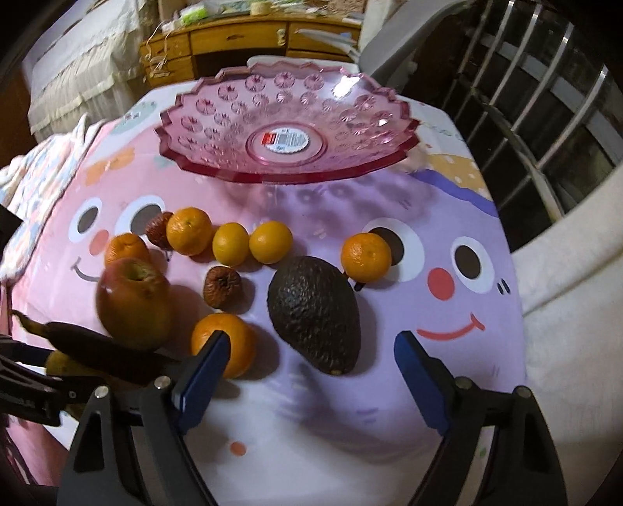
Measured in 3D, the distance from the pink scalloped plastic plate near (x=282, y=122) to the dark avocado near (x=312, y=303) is 0.264 m.
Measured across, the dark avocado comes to 0.072 m.
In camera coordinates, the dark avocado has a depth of 0.137 m.
